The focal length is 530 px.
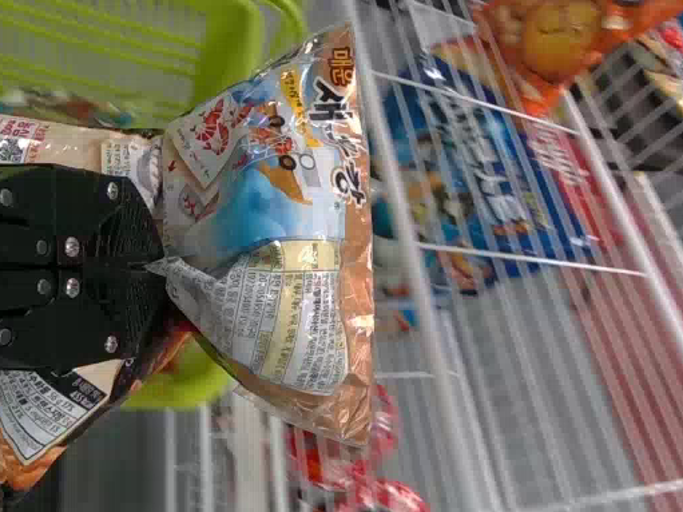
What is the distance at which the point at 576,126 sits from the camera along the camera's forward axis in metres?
0.53

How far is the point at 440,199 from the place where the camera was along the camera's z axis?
1.725ft

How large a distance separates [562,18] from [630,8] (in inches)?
2.16

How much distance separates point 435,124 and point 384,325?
0.24 metres

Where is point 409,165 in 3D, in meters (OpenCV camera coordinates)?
(0.071, -0.096, 0.556)

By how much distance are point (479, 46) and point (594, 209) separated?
0.671 feet

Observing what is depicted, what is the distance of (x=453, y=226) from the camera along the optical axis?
51.4 centimetres

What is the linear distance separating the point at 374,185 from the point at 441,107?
0.360ft

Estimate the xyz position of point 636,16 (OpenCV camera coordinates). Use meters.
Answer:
(0.240, -0.195, 0.428)

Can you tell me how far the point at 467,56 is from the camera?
548 millimetres

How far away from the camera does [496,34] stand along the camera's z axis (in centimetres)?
52.6

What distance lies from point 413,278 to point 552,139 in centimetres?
28.7

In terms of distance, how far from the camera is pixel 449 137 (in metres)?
0.53

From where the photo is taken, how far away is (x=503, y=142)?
0.52 meters

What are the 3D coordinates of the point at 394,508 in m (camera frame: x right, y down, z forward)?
(0.061, 0.288, 0.592)

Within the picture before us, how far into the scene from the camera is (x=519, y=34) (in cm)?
49.4

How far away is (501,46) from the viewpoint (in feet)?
1.69

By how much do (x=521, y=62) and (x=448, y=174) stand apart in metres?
0.12
